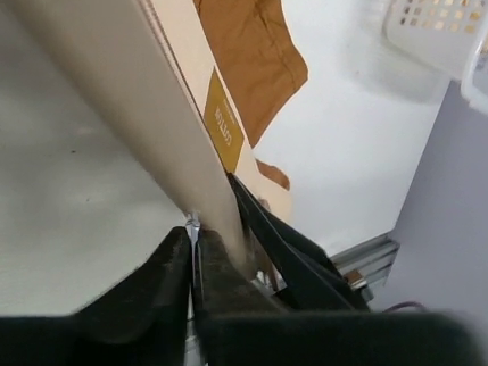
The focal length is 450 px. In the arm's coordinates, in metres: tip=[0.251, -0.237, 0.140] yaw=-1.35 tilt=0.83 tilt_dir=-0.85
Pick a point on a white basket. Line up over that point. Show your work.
White basket: at (480, 5)
Going straight down, the gripper lands at: (25, 127)
Gap right in the image ~ 0.350 m
Gap up in the image ~ 0.034 m
Image right, in the arm's axes = (cos(yaw), sin(yaw)) = (cos(-1.35), sin(-1.35)) = (0.219, -0.976)
Image up, in the arm's axes = (-sin(yaw), cos(yaw)) = (0.976, 0.219)
Move = gap right * image right + gap up * image up = 0.350 * (0.219, -0.976) + 0.034 * (0.976, 0.219) = (0.110, -0.334) m
Goal = tip + move = (0.251, -0.237) + (0.110, -0.334) = (0.361, -0.571) m
Length of the move = sqrt(0.110**2 + (-0.334)**2) = 0.352 m
Lined up already (within 0.02 m)? 0.352 >= 0.02, so no
